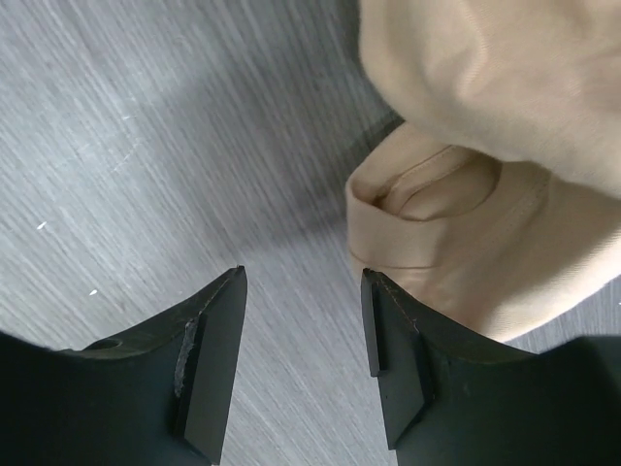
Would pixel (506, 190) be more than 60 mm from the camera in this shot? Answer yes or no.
Yes.
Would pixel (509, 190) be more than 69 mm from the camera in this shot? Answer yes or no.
Yes.
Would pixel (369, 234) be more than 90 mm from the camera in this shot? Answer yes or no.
Yes.
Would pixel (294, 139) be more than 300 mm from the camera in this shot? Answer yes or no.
No.
